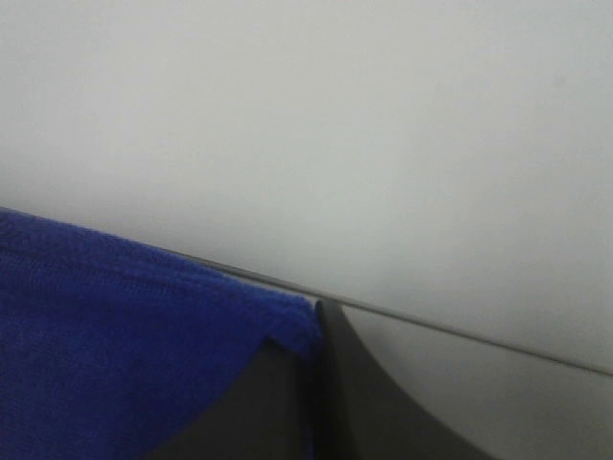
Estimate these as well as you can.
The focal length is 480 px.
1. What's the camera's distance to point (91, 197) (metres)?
roughly 0.20 m
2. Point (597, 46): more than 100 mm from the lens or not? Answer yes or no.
yes
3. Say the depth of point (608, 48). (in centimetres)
roughly 23 cm
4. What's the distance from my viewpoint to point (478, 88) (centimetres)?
roughly 22 cm
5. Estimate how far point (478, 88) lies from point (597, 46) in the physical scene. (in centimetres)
roughly 6 cm
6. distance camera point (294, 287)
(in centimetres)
roughly 18 cm
